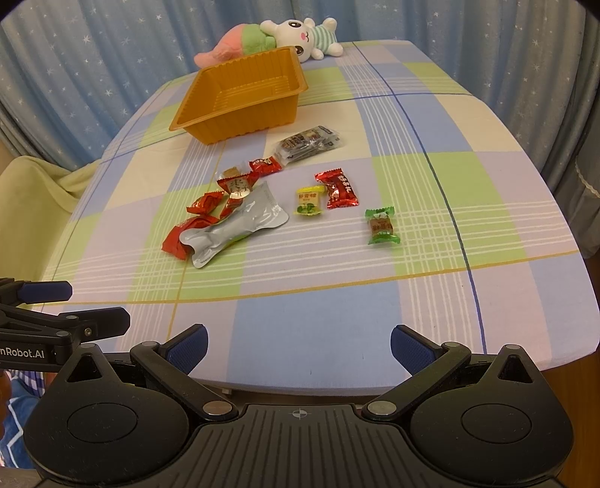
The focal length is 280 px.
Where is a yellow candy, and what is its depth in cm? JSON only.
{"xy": [309, 200], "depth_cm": 29.4}
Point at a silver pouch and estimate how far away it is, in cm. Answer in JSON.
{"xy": [240, 225], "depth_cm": 28.5}
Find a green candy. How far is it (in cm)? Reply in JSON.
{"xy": [382, 226], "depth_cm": 25.6}
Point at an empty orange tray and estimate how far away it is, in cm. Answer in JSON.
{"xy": [240, 120], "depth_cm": 37.8}
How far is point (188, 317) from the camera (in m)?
0.26
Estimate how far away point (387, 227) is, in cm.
25.4
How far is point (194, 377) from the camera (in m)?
0.23
